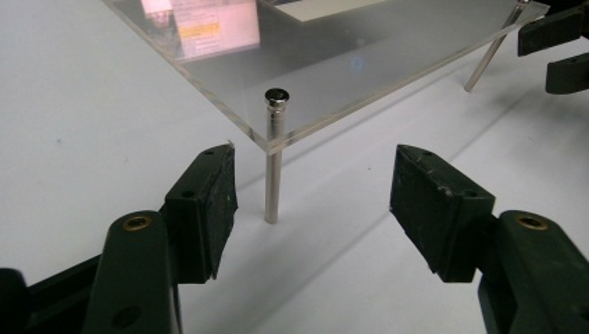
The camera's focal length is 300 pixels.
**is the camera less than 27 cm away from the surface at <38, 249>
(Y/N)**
Y

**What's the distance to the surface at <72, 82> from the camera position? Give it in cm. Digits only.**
17.0

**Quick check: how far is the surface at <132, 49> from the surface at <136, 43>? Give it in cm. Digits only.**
0.6

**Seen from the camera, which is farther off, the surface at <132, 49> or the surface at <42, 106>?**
surface at <132, 49>

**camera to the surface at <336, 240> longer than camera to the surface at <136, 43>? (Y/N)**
N

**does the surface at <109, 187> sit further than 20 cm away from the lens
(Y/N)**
N

